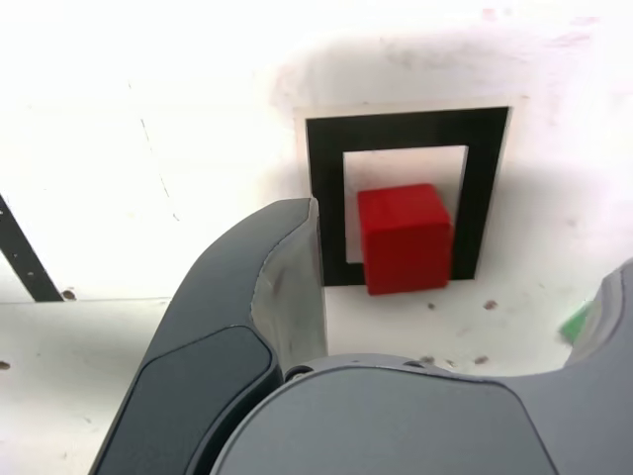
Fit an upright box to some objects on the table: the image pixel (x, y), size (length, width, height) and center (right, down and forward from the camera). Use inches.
1. red cube: [406, 232], [1.6, 1.6, 1.5], [1.7, -0.1, 7.9] in

